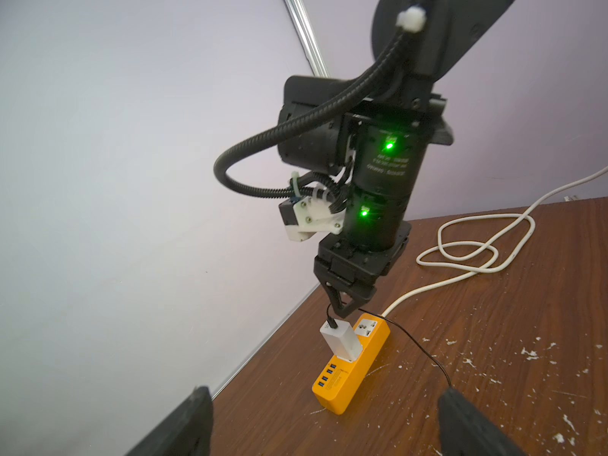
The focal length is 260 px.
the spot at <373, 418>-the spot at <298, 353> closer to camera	the spot at <373, 418>
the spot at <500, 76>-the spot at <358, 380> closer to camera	the spot at <358, 380>
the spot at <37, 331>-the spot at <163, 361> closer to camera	the spot at <37, 331>
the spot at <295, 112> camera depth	217 mm
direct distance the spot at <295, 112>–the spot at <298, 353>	420 mm
